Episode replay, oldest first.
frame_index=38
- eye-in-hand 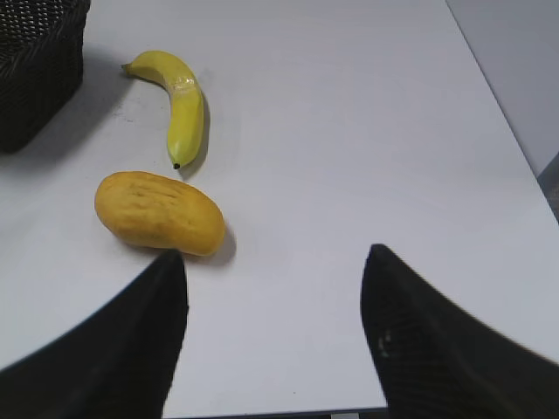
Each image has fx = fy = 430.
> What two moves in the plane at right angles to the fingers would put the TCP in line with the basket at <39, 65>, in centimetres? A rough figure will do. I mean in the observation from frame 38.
21 cm left, then 2 cm up
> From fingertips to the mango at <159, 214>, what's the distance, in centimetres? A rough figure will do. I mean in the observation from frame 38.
23 cm
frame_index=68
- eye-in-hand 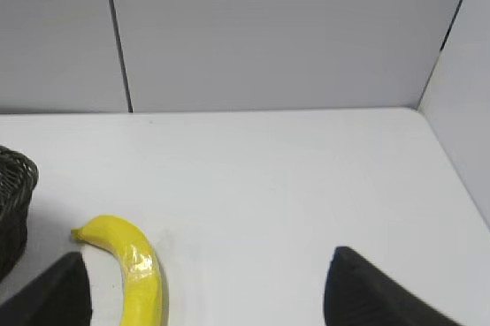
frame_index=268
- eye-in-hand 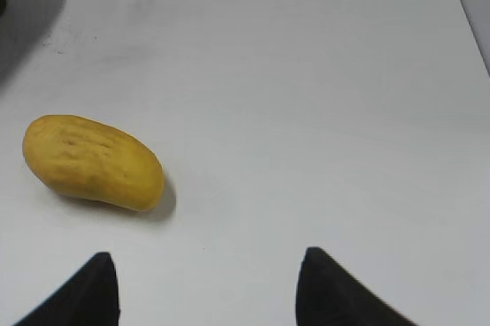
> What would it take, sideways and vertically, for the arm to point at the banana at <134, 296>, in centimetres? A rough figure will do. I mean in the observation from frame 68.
6 cm left, then 15 cm down
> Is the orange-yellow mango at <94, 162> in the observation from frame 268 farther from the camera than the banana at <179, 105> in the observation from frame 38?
no
